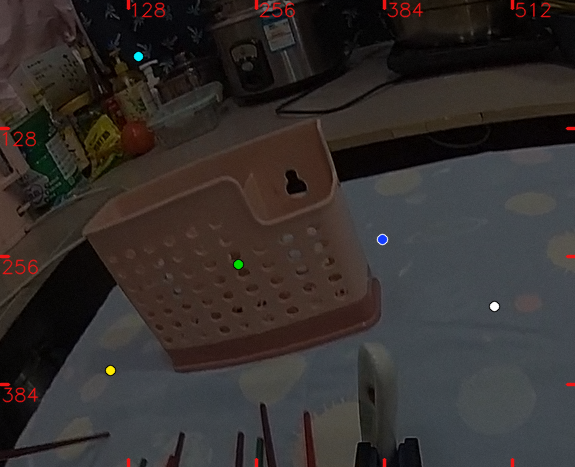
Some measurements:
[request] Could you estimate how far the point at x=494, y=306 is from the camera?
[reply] 32.0 cm
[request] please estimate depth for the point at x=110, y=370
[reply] 45.4 cm
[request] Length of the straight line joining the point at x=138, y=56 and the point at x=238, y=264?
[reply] 118.9 cm
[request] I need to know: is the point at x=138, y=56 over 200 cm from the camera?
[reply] no
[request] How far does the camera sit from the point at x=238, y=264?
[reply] 33.9 cm
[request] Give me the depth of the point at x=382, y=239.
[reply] 45.2 cm
